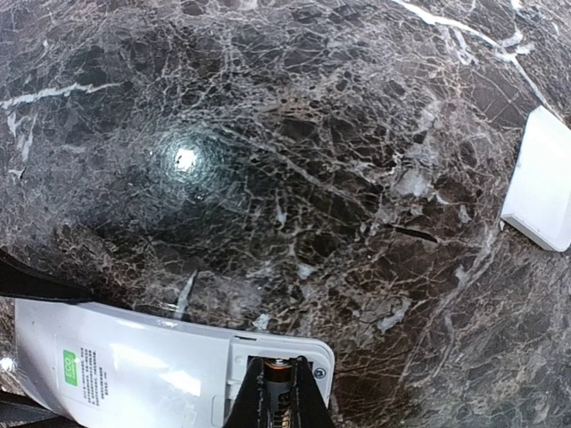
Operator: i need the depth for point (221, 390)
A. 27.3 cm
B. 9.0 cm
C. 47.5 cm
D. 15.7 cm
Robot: B
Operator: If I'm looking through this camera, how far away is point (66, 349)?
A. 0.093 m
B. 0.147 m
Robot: A
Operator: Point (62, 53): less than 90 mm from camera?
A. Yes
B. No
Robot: B
